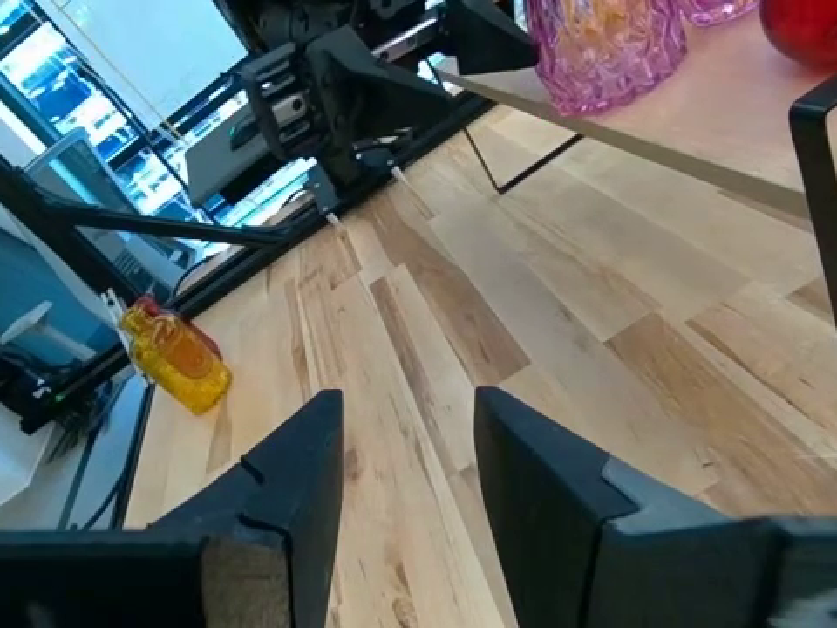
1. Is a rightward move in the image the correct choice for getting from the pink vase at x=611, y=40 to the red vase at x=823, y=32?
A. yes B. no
A.
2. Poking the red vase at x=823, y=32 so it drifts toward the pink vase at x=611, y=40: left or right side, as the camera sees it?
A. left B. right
B.
